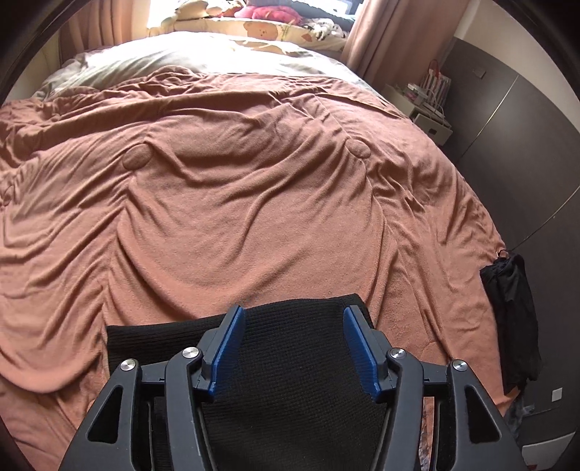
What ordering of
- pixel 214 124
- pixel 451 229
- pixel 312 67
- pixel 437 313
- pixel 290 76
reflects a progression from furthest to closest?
pixel 312 67, pixel 290 76, pixel 451 229, pixel 214 124, pixel 437 313

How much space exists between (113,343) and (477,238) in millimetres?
654

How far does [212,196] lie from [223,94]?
9.96 inches

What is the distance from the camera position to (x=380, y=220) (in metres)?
0.319

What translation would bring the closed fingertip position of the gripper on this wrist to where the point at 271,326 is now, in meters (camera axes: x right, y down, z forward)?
(-0.016, 0.028, 0.049)

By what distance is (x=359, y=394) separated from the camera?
164 mm

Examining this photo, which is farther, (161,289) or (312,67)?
(312,67)

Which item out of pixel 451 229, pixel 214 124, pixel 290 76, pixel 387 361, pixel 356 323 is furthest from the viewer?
pixel 290 76

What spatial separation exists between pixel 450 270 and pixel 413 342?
0.165 metres

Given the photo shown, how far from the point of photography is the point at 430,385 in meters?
0.061

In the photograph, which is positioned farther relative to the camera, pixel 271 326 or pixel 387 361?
pixel 271 326

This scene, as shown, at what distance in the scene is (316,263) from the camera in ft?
0.853

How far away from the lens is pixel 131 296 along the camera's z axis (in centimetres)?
18.9

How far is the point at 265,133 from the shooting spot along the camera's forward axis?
0.332 metres

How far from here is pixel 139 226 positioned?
0.755 feet

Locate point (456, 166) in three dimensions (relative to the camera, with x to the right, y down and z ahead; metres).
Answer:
(1.132, -0.589, 1.128)

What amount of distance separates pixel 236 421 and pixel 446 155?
174.5 centimetres

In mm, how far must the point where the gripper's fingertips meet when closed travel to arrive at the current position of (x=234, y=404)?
97

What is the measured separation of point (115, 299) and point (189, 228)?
12.3cm

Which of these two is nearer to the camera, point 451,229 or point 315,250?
point 315,250

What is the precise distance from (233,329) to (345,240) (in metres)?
0.220

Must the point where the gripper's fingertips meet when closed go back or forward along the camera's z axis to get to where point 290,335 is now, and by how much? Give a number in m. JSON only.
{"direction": "forward", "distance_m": 0.049}

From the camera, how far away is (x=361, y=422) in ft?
0.486

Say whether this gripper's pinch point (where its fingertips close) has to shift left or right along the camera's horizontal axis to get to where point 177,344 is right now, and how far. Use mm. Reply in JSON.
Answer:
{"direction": "left", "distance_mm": 86}

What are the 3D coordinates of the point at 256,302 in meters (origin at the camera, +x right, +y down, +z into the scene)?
(-0.034, 0.051, 0.219)

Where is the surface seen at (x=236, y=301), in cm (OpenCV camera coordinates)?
(-5.4, 4.9, 21.3)

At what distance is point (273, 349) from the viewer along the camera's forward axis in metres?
0.171
